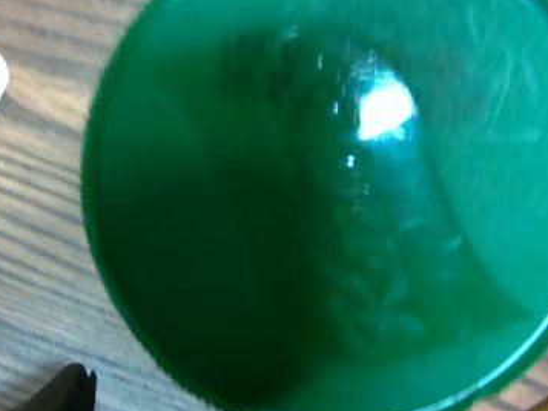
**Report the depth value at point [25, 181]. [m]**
0.139

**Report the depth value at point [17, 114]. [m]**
0.137

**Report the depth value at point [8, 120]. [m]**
0.137

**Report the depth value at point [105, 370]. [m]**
0.144

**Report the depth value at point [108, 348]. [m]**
0.144

